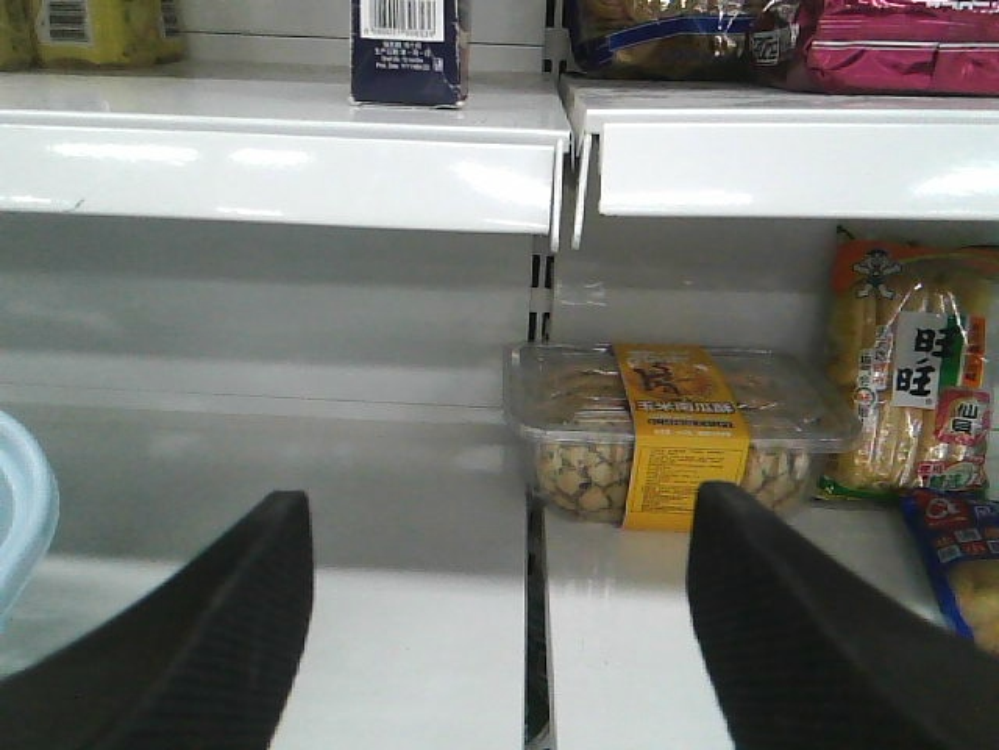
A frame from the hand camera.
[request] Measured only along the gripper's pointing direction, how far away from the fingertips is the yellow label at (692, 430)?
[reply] 343 mm
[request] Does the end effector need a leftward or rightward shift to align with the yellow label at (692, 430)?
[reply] Right
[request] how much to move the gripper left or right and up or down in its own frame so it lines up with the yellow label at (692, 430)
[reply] 126 mm to the right; 158 mm down
